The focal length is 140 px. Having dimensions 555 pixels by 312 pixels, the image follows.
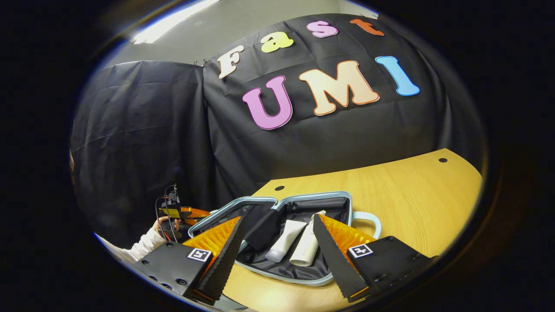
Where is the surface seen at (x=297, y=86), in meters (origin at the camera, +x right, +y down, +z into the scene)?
(0.119, -0.488, 0.711)

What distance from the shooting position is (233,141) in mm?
991

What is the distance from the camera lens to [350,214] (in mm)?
260

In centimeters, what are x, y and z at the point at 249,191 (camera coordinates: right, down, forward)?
(-22.4, 28.1, 106.0)

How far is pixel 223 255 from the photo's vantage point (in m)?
0.069

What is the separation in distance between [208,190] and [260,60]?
3.785 ft

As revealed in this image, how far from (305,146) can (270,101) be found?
37.4 centimetres

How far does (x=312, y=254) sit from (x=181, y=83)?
4.680 feet

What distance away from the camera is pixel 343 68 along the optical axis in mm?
570

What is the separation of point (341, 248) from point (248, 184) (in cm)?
102.1

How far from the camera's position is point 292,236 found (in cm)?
30.7

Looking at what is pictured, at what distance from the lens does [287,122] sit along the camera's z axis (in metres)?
0.787

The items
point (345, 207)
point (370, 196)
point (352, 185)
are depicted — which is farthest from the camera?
point (352, 185)

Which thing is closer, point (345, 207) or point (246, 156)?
point (345, 207)

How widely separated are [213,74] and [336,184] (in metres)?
1.322

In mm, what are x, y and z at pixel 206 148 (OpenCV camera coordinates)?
(-544, -96, 970)

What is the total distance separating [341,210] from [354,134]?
0.498 metres

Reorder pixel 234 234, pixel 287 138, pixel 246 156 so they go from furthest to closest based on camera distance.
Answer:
pixel 246 156 > pixel 287 138 > pixel 234 234

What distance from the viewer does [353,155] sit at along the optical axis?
2.238 feet

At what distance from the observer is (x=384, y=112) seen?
53.8cm

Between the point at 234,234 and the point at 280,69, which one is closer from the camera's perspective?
the point at 234,234

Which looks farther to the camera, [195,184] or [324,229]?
[195,184]

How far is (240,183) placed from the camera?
1.068 meters
